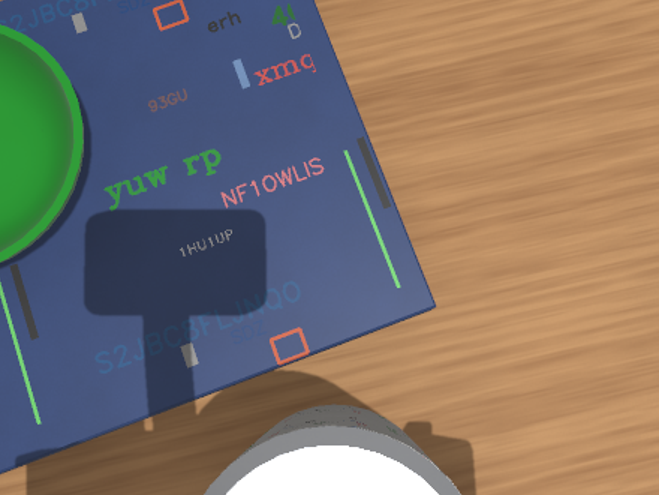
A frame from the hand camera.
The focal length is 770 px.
**Question:** From this vantage point, how far off is the point at (x=529, y=303) in millimetres?
**Answer:** 294

**Question:** Find the distance between the point at (x=184, y=156) and the box at pixel (x=158, y=231). Use millimetres.
**Answer:** 29

**Question:** The box at pixel (x=158, y=231): more than 350 mm from the lens or not?
**Answer:** no

**Question:** how far away is the point at (x=466, y=296) from the camera in this shot
Use millimetres.
**Answer:** 295

**Question:** Find the depth of the point at (x=565, y=156). Use millimetres.
**Answer:** 302

